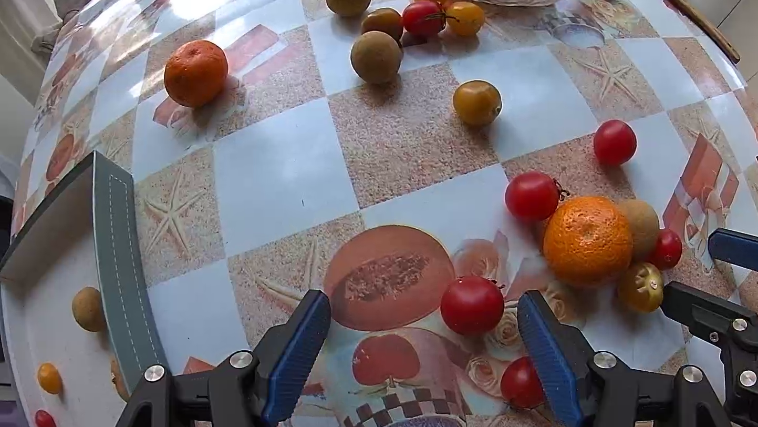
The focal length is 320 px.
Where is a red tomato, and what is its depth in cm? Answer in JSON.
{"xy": [471, 302], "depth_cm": 10.8}
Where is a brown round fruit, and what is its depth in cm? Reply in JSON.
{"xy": [477, 102], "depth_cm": 13.4}
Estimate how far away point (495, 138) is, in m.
0.148
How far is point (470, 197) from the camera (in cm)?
13.9
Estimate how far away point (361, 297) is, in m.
0.124
